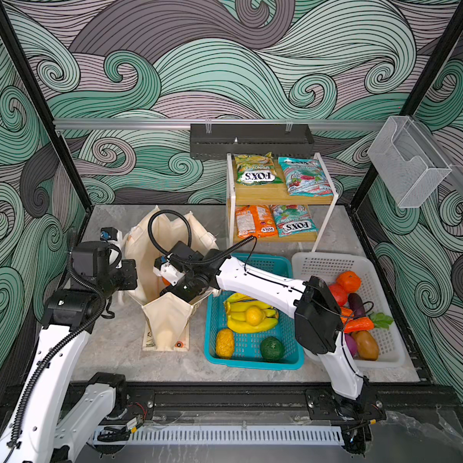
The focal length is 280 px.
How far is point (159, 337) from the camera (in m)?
0.86
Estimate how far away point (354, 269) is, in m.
0.96
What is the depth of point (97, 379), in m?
0.66
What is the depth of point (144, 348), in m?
0.84
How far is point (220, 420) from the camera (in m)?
0.73
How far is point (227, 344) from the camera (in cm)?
81.0
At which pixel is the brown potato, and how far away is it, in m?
(367, 346), 0.798 m
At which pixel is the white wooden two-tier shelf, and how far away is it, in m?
(290, 198), 0.785 m
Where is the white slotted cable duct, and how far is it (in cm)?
(118, 435), 73.3 cm
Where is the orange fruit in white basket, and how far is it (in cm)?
(348, 280), 92.9 cm
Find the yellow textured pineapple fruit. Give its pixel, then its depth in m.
(225, 341), 0.812 m
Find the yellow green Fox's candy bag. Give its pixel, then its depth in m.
(249, 169), 0.817 m
